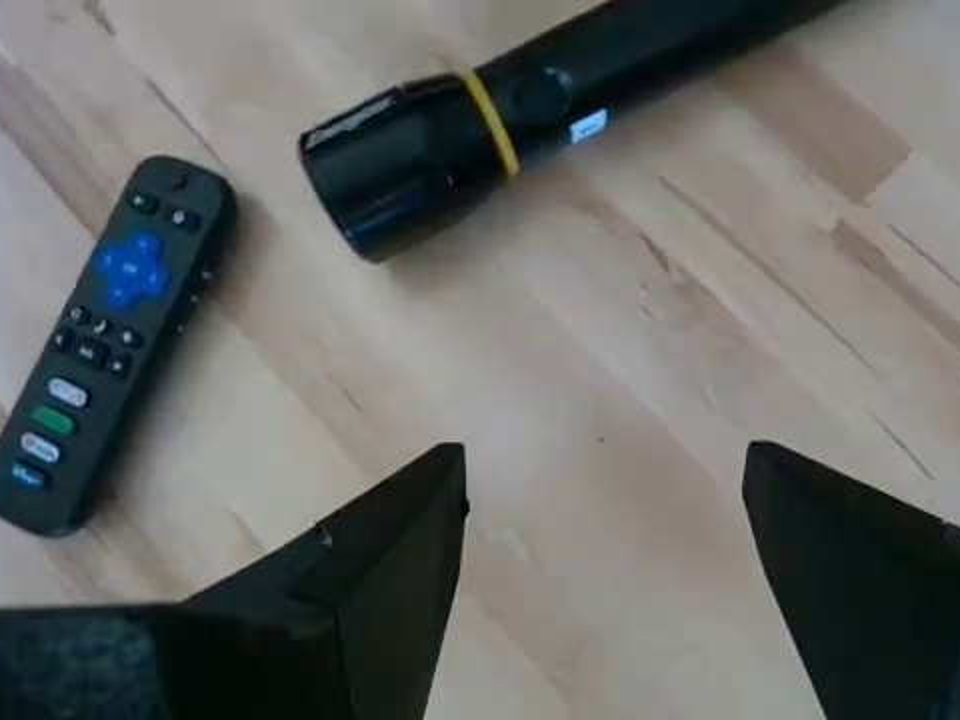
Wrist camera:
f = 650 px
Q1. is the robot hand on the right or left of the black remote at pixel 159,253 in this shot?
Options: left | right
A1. right

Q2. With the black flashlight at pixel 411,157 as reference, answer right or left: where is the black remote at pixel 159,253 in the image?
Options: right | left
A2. left

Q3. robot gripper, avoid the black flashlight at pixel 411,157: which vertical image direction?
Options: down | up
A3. down

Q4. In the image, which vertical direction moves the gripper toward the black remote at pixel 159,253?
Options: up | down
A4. up

